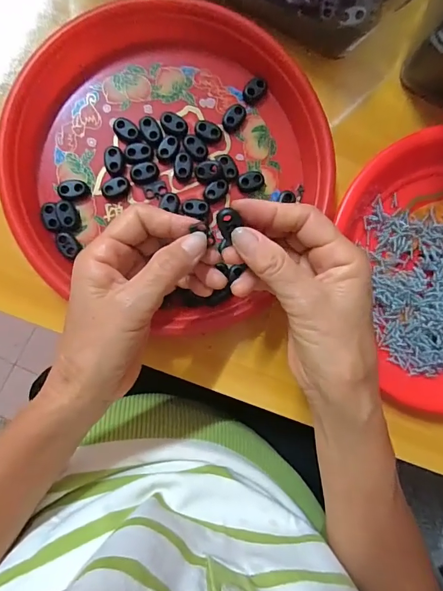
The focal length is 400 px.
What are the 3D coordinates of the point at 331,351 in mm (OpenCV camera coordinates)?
(62, 32, 228)

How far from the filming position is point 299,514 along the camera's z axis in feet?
1.073

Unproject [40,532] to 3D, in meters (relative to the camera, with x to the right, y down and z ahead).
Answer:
(-0.125, 0.163, 0.277)

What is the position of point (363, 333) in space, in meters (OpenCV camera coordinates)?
(0.081, 0.022, 0.229)

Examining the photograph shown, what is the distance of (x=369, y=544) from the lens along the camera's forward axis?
274mm

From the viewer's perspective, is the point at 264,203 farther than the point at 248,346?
No

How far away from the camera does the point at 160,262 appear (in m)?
0.227

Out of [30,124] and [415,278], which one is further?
[415,278]

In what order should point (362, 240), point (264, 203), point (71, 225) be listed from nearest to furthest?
point (264, 203) < point (71, 225) < point (362, 240)

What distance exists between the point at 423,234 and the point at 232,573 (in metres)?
0.290

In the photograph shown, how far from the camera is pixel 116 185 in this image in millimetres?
308

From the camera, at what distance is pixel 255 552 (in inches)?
10.52

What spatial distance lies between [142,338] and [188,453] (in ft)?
0.442

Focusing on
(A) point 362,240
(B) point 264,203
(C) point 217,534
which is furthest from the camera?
(A) point 362,240

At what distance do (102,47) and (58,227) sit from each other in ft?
0.456

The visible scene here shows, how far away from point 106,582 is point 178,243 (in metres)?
0.173

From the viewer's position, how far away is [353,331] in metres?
0.226

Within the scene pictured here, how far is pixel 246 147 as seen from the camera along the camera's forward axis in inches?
12.82

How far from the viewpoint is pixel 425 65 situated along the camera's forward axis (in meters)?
0.326

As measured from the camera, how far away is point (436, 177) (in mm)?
344

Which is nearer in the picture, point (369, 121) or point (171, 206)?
point (171, 206)

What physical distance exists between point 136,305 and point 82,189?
13.4 centimetres

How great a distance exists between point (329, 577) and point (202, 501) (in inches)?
3.73
